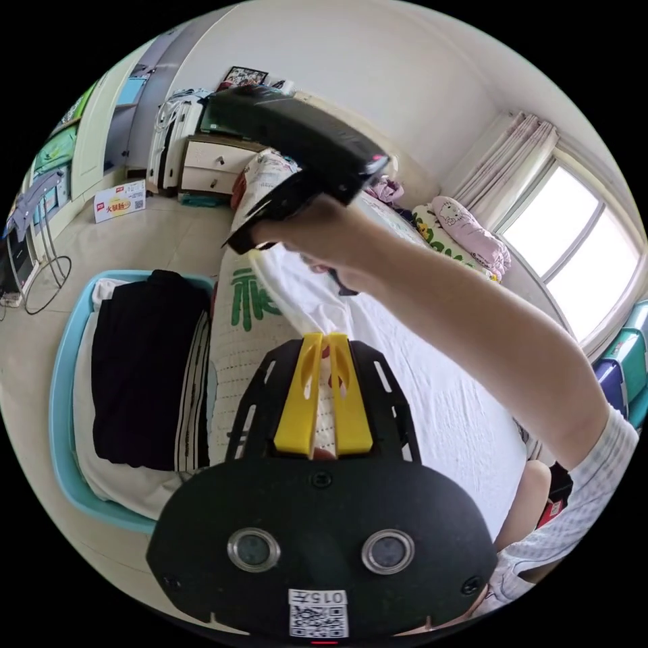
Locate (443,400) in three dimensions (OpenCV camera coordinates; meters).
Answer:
(0.182, 0.110, 0.251)

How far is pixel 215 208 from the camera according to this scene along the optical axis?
115.6 centimetres

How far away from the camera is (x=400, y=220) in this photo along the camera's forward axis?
1.407 meters

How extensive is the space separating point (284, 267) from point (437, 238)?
1.686 m

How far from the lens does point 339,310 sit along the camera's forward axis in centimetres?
25.5

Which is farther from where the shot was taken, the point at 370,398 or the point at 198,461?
the point at 198,461

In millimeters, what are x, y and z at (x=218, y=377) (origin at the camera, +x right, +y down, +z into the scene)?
(-112, 49, 173)

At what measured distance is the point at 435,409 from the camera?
0.757 ft

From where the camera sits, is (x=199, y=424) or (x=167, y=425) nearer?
(x=167, y=425)

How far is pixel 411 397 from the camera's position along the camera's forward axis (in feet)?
0.733

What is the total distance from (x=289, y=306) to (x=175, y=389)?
0.292 meters

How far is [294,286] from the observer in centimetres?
25.9

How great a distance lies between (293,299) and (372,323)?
12.0cm

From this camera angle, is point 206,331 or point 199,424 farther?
point 206,331

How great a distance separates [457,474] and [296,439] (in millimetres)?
279

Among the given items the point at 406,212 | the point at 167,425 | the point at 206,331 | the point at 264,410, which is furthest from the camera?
the point at 406,212

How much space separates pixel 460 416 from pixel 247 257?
440mm

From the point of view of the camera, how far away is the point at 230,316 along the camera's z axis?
210 mm

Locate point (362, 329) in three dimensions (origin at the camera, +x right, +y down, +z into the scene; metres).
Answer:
(0.048, -0.001, 0.255)

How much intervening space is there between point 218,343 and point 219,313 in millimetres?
47

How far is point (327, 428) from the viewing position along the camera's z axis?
0.170 meters

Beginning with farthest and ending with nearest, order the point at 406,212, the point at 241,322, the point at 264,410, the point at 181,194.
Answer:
1. the point at 406,212
2. the point at 181,194
3. the point at 241,322
4. the point at 264,410

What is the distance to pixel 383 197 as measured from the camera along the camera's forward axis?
1601 millimetres
